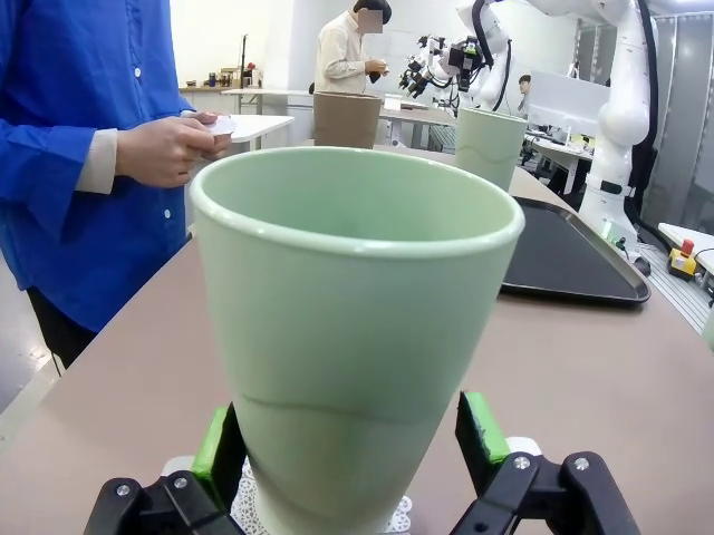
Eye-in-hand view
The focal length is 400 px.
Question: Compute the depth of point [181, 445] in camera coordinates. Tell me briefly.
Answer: Roughly 20.2 centimetres.

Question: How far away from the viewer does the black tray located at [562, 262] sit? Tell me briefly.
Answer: 46.8 centimetres, roughly.

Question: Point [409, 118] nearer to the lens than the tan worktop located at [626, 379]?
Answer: No

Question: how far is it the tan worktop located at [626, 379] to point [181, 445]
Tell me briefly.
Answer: I'd say 33.7 centimetres.

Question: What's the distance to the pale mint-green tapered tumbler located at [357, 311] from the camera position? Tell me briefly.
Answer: 7.3 centimetres or so.

